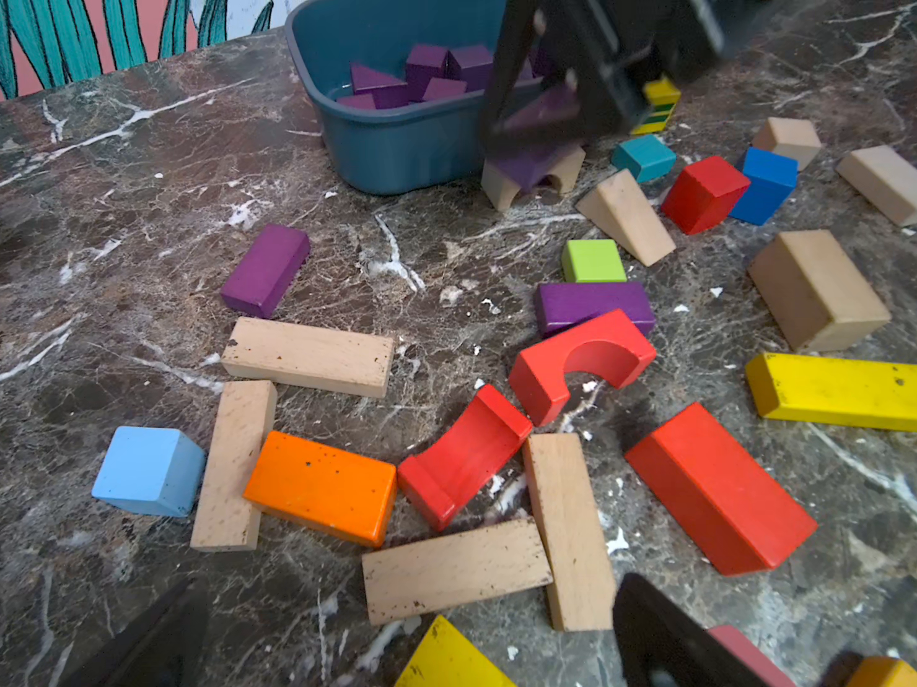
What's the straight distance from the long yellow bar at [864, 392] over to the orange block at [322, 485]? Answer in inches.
roughly 10.4 in
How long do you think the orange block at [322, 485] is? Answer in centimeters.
roughly 6.1 cm
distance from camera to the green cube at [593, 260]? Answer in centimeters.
roughly 24.9 cm
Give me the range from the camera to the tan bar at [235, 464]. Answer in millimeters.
roughly 194 mm
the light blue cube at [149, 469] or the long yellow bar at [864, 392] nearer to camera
the light blue cube
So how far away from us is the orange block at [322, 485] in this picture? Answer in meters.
roughly 0.173 m
